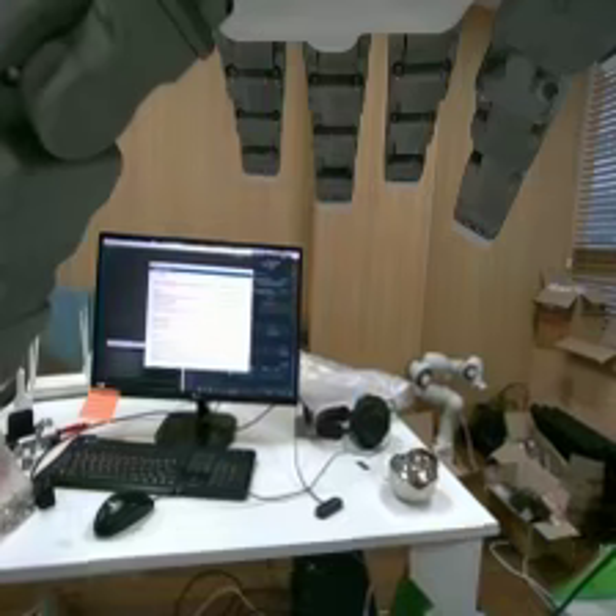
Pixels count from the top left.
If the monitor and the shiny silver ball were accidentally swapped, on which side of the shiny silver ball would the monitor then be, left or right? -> right
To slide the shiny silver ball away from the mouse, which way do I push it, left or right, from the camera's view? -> right
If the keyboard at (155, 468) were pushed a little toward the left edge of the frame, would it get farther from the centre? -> yes
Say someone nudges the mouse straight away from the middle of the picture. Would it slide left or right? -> left
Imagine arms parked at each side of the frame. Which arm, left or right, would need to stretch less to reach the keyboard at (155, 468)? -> left
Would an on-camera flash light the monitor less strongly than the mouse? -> yes
